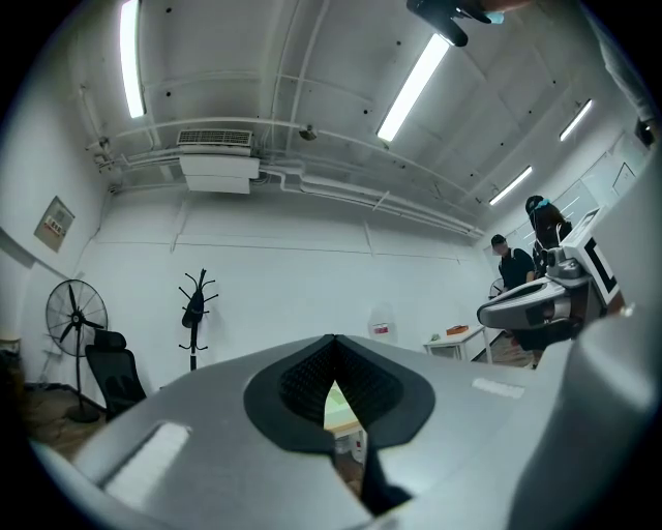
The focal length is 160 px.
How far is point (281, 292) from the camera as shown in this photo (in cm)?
155.6

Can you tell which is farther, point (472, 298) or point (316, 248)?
point (472, 298)

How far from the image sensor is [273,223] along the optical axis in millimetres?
1905

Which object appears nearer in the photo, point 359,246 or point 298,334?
point 298,334

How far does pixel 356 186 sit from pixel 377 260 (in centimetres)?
102.9

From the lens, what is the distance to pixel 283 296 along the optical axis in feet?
5.069

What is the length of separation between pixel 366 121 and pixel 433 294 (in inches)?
110.22

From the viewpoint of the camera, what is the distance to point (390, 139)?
4.344 feet

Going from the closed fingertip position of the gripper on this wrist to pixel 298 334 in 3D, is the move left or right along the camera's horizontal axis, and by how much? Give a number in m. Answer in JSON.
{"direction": "left", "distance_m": 0.349}

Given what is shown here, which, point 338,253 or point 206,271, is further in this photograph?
point 338,253

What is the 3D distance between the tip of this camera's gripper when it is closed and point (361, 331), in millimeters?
1714

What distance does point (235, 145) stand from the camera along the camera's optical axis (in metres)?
1.212

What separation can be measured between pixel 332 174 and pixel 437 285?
8.281 feet

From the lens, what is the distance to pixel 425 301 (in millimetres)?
2128

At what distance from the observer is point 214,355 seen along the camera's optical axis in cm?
107.9

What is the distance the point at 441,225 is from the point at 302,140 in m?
2.877

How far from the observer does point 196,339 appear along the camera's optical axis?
956 millimetres

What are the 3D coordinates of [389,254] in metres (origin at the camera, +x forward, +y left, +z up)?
(2.303, -0.853, 0.126)

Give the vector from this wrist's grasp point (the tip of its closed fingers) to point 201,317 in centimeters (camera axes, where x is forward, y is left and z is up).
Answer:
(93.5, 112.1, -41.0)

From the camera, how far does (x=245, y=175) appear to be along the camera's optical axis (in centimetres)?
151.0

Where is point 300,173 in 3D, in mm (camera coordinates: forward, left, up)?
(1633, 378, 1022)

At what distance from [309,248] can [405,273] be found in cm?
146.9

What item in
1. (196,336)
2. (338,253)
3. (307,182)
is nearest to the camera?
(196,336)

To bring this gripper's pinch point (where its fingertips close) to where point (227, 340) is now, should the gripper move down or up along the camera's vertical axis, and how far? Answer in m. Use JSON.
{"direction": "down", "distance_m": 0.658}

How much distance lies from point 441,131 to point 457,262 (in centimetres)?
264.0

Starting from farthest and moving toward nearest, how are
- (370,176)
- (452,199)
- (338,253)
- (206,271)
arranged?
(452,199) → (370,176) → (338,253) → (206,271)

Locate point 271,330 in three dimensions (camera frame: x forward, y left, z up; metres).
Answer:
(1.359, 0.588, -0.650)
